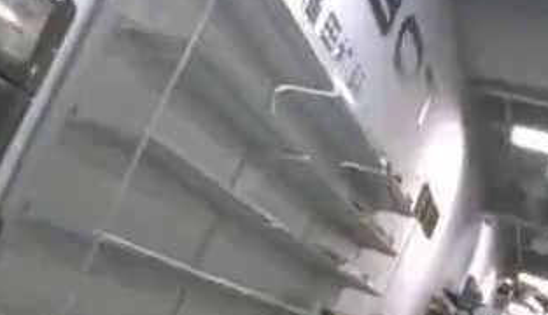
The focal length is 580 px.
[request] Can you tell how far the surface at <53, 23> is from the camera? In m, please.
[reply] roughly 0.75 meters
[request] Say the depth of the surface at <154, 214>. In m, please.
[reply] roughly 2.43 meters
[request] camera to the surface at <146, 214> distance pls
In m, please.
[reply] roughly 2.37 meters
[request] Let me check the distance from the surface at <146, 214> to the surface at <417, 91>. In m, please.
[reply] roughly 3.25 meters
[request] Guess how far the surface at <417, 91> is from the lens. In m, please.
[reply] roughly 5.00 meters
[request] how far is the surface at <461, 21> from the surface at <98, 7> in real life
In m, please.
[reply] roughly 3.93 meters
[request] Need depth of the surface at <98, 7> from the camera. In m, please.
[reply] roughly 1.92 meters
